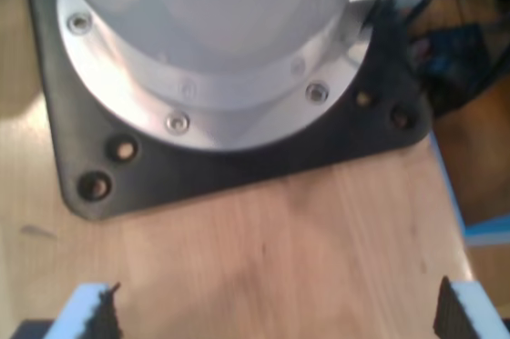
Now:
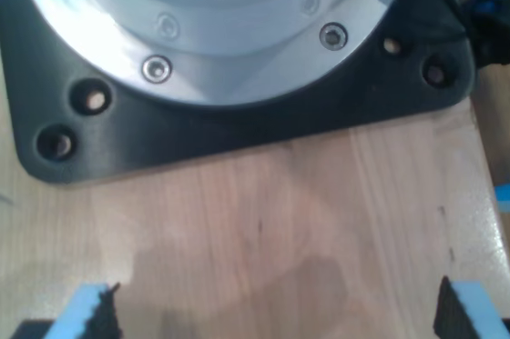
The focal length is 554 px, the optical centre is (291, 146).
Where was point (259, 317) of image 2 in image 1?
[265, 326]
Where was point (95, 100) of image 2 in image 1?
[124, 150]
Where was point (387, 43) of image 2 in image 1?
[360, 96]
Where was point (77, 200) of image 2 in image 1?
[111, 233]
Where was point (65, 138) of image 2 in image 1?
[100, 182]
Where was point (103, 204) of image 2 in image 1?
[132, 236]
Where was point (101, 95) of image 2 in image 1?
[130, 146]
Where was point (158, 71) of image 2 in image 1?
[178, 124]
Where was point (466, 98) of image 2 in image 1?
[426, 137]
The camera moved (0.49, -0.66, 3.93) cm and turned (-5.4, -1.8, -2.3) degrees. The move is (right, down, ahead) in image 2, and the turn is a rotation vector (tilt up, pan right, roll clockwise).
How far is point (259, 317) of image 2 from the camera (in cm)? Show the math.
In image 1: (265, 326)
Lens distortion: small
Without the rotation = (265, 326) rotated by (5.4, 1.8, 2.3) degrees = (277, 269)
Disparity in y = 269 − 317 = -48 px
Pixels from centre = 269 − 146 = 123 px
Depth = (focal length × move down − pixels from centre × move ahead) / disparity = (554 × (-0.66) − 123 × 3.93) / (-48) = (-365.64 − 483.39) / (-48) = -849.03 / (-48) = 17.7 cm
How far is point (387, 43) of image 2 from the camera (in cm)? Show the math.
In image 1: (360, 96)
Lens distortion: small
Without the rotation = (360, 96) rotated by (5.4, 1.8, 2.3) degrees = (382, 46)
Disparity in x = 382 − 387 = -5 px, too small to triangulate
Depth by eye ≈ 16.8 cm
